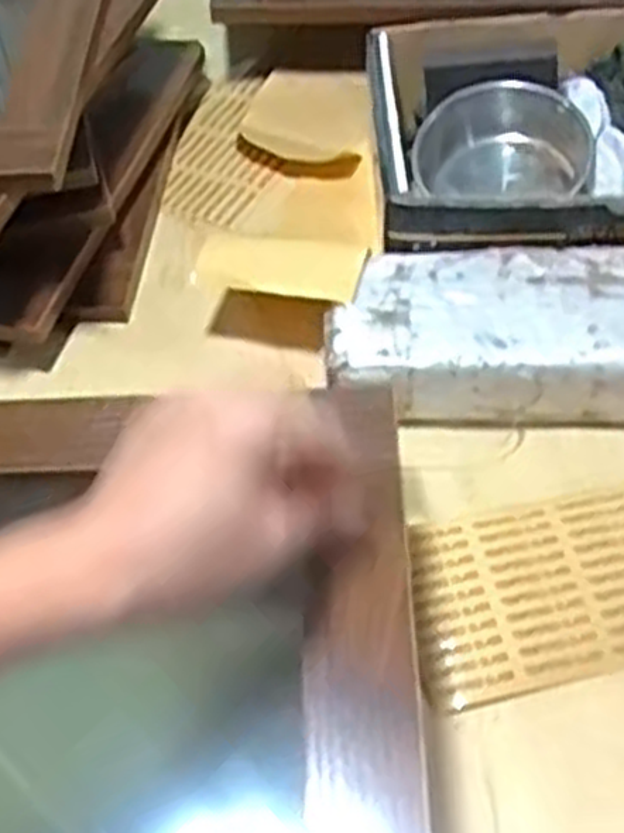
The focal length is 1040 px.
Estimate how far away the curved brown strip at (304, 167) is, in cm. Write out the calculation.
Endpoints: (236, 147), (355, 169)
Real size ≈ 9.8 cm
Size in pixels = sqrt((355 - 236)^2 + (169 - 147)^2) = 121 px
Distance = focal length * real size / size in pixels = 1040 * 9.8 / 121 = 84.2 cm
